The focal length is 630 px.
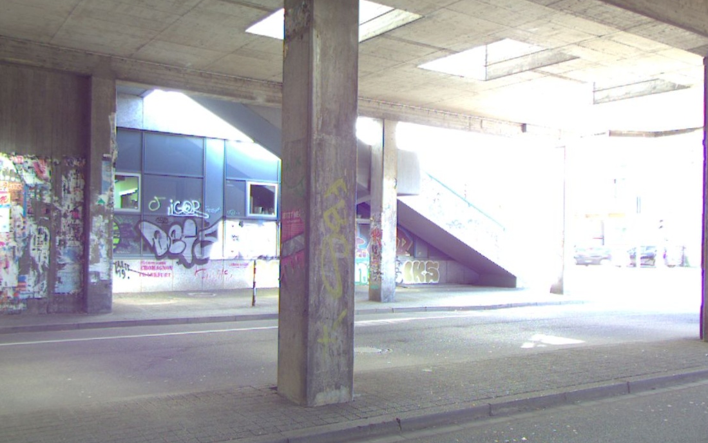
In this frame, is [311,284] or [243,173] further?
[243,173]

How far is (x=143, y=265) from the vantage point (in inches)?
635

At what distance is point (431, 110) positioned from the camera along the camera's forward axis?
17.0 meters

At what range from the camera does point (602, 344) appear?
28.6ft

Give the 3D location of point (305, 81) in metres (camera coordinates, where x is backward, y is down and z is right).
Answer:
(-5.22, -1.10, -0.40)

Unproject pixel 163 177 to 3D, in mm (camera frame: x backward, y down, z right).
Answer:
(-16416, -1118, -5024)

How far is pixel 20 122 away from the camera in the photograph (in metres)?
11.4

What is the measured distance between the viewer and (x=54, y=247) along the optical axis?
38.2 feet

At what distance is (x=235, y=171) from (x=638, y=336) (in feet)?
37.7

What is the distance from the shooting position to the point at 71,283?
467 inches

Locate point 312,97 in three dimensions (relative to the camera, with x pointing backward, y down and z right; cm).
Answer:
(-527, -98, -35)

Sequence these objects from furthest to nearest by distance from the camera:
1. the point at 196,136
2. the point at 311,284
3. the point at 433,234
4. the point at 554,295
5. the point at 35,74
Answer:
the point at 433,234
the point at 554,295
the point at 196,136
the point at 35,74
the point at 311,284

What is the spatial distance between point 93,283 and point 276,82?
26.6 feet

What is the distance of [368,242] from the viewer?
53.5 feet

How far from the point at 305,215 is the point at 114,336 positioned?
544 cm

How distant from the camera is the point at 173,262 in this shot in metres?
16.6

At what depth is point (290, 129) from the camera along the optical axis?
536 cm

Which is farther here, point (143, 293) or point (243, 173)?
point (243, 173)

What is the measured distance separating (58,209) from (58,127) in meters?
1.48

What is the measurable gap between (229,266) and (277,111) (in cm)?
1247

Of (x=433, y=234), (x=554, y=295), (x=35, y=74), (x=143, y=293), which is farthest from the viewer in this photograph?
(x=433, y=234)

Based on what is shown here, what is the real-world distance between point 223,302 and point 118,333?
4272mm

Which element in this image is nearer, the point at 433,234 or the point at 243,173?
the point at 243,173
